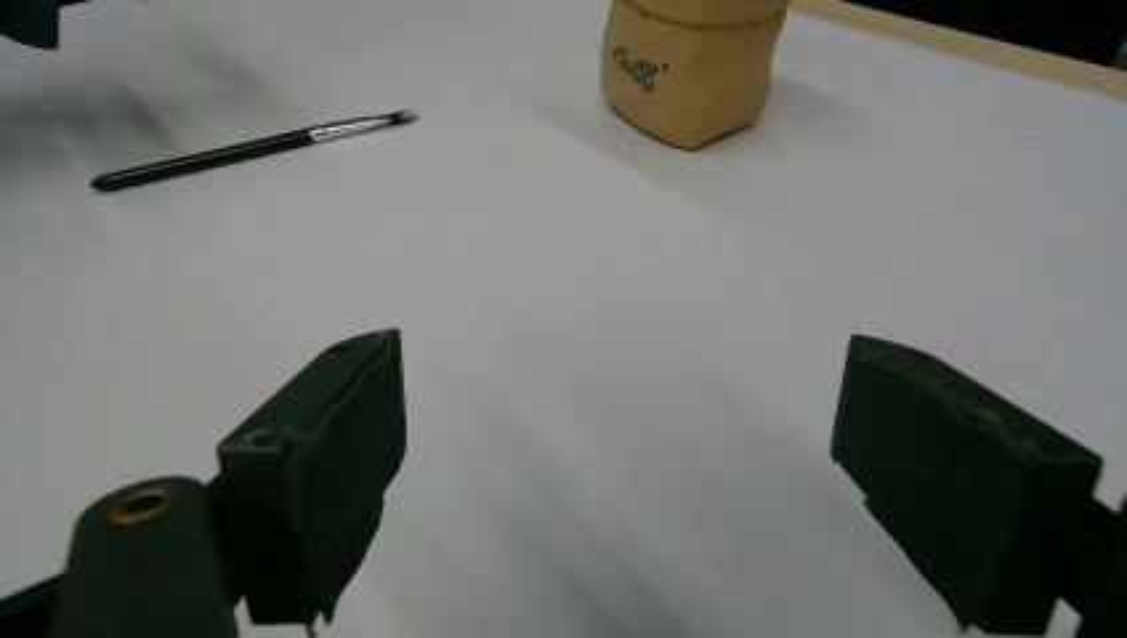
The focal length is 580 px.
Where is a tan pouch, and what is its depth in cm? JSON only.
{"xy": [687, 49], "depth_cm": 24.4}
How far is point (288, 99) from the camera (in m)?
0.33
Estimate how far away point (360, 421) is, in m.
0.08
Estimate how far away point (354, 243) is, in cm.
24.3
